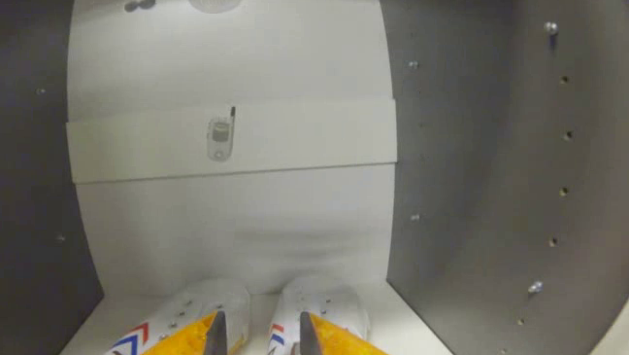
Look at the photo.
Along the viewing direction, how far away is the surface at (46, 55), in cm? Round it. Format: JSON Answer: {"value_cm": 20}
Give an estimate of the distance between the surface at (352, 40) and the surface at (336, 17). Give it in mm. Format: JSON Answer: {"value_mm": 33}
